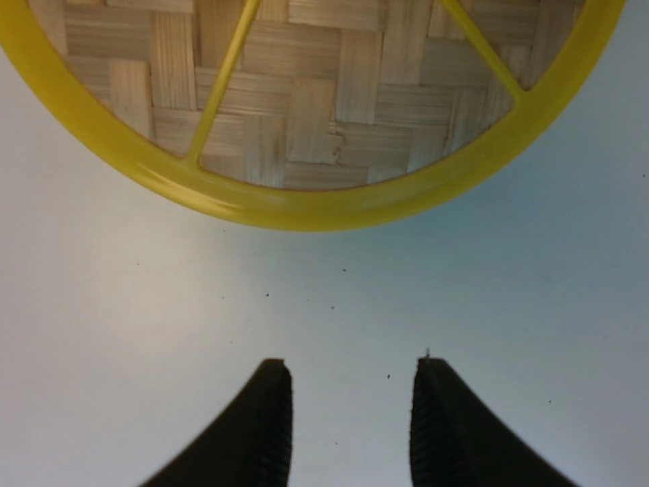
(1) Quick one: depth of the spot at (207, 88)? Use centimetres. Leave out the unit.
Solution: 19.6
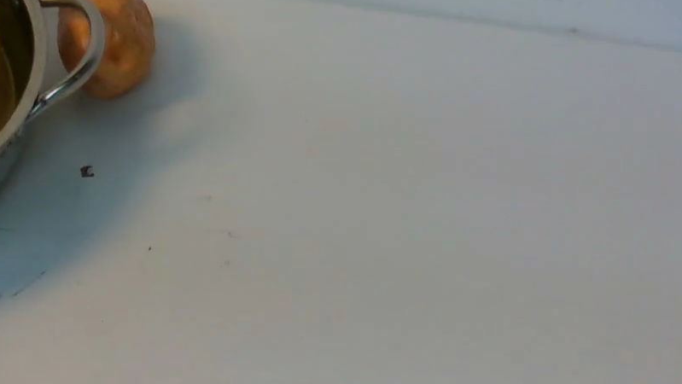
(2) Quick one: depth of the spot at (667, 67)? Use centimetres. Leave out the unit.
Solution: 61.4
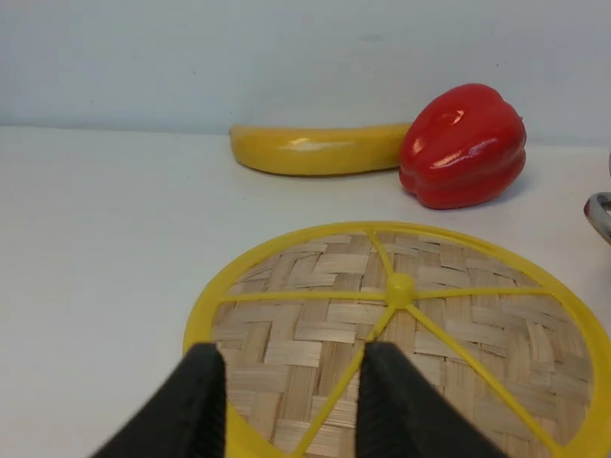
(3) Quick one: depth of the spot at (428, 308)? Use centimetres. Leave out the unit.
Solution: 35.8
